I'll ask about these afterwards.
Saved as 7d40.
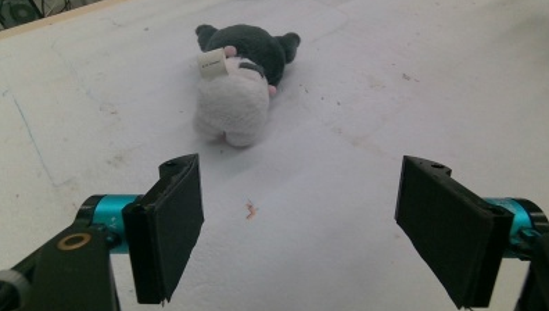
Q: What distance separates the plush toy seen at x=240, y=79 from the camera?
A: 7.3 inches
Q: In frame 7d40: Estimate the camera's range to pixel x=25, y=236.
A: 6.9 inches
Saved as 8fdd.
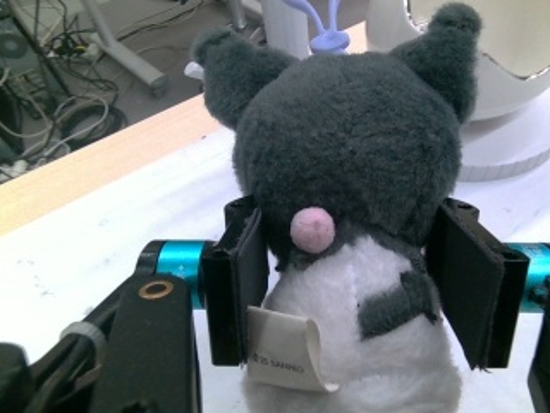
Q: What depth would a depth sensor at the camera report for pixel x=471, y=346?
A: 3.0 inches
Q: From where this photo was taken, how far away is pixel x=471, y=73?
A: 3.5 inches
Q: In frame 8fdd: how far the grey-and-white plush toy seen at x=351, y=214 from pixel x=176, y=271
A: 1.6 inches
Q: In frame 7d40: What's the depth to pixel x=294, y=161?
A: 8.3 inches
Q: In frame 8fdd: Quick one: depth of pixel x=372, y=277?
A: 3.2 inches
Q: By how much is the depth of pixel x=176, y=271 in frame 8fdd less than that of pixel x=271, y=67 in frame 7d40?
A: 5.5 inches
